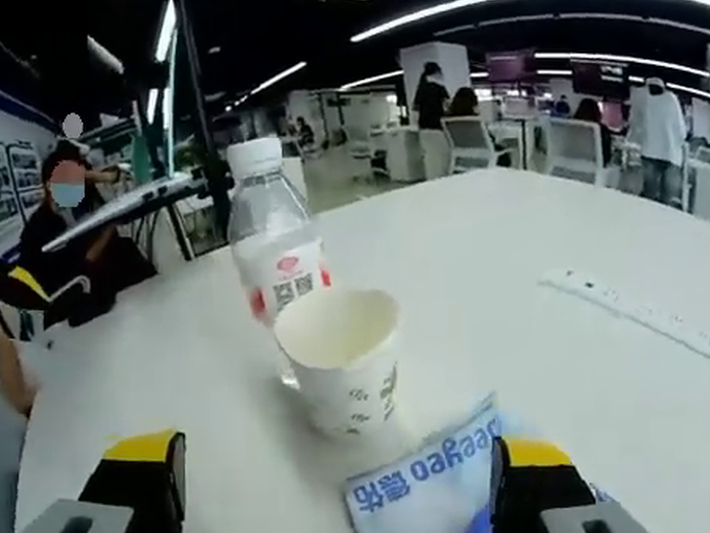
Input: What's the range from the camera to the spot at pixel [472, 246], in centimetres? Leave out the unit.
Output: 42.2
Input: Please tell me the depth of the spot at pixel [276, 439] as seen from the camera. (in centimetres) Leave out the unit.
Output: 19.1
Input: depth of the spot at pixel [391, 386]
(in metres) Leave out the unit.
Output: 0.174
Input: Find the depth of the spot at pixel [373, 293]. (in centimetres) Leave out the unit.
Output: 19.2
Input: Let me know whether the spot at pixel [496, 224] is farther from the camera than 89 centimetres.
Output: nope
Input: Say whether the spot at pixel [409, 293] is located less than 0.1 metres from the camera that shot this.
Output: nope
